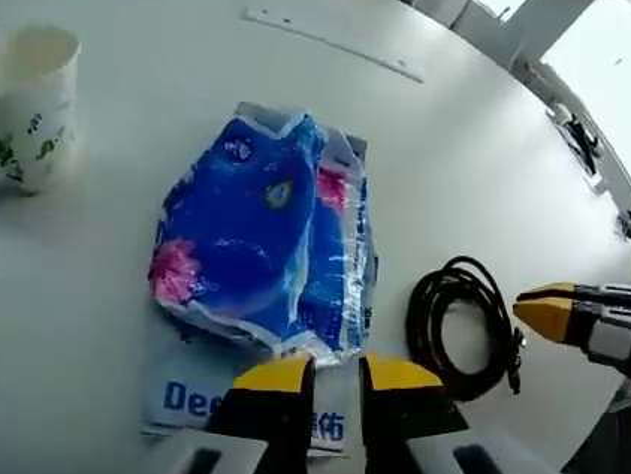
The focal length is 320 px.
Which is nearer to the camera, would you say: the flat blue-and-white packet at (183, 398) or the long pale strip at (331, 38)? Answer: flat blue-and-white packet
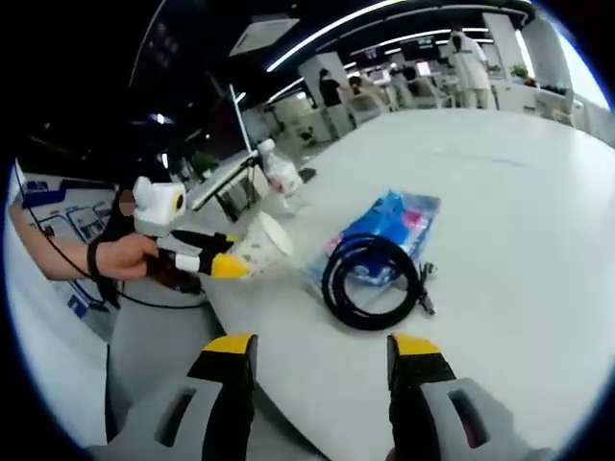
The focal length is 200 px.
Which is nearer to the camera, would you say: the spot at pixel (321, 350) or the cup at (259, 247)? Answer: spot at pixel (321, 350)
